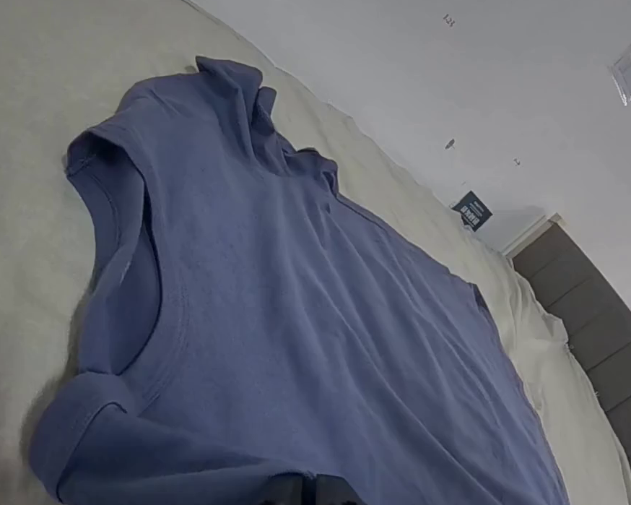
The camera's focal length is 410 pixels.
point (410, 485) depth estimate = 23 centimetres.
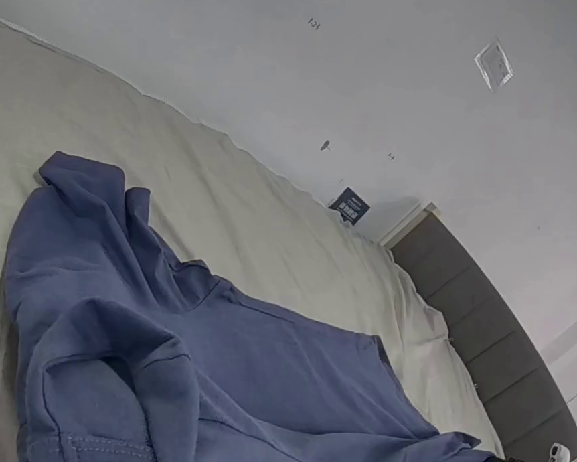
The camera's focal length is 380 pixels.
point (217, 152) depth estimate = 88 centimetres.
